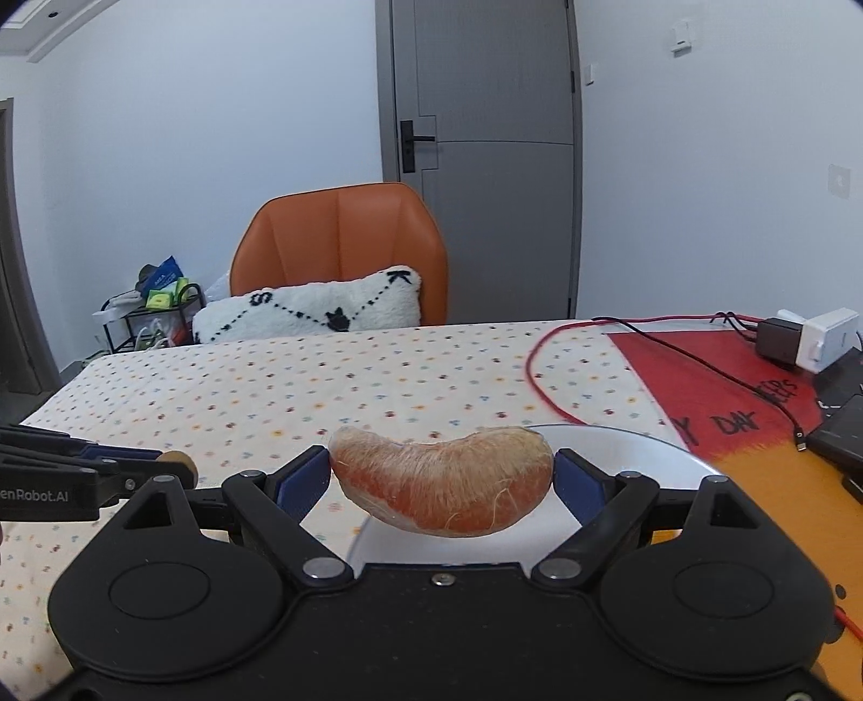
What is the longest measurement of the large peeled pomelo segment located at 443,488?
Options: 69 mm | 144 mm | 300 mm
69 mm
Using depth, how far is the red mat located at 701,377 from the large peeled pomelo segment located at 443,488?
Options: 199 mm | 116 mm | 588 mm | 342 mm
342 mm
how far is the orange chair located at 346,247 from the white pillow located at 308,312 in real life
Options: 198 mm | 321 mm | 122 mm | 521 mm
198 mm
